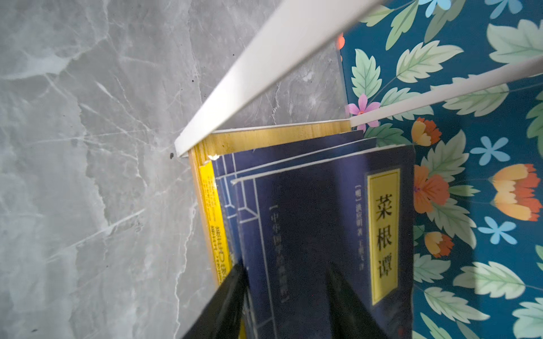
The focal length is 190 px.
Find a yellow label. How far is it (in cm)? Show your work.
Pixel: (383, 182)
Opposite edges: (381, 299), (383, 171)
Span in the image = sqrt((383 - 381)**2 + (299 - 171)**2) = 128 px
Real span ~ 9.0 cm
Distance = focal length * real span / span in the image = 190 * 9.0 / 128 = 13.4 cm
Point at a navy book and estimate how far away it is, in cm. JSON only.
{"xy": [329, 210], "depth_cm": 11.0}
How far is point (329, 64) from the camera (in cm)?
29.2
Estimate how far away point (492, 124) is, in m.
0.224
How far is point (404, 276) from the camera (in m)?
0.156
